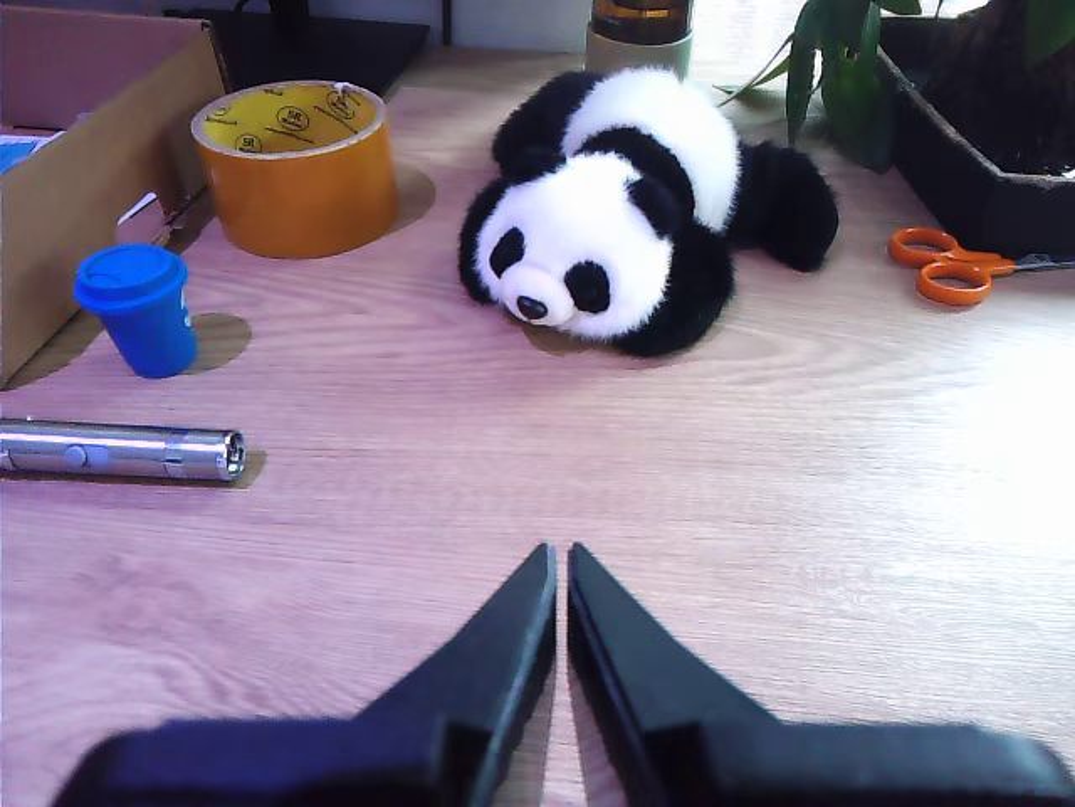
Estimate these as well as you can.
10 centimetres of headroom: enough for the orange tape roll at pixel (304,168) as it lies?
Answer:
Yep.
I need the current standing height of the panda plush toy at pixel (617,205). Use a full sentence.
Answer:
As it sits, the panda plush toy at pixel (617,205) is 6.8 centimetres tall.
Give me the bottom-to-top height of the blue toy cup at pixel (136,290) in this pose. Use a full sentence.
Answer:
The blue toy cup at pixel (136,290) stands 4.3 centimetres high.
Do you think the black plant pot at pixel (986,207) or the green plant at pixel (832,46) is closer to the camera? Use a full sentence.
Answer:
In the comparison between the black plant pot at pixel (986,207) and the green plant at pixel (832,46), the closer to the camera is the black plant pot.
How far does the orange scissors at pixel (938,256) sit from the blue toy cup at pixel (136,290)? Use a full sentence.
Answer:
The Euclidean distance from the blue toy cup at pixel (136,290) to the orange scissors at pixel (938,256) measures 33.8 centimetres.
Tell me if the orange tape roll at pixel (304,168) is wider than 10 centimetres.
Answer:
Nope.
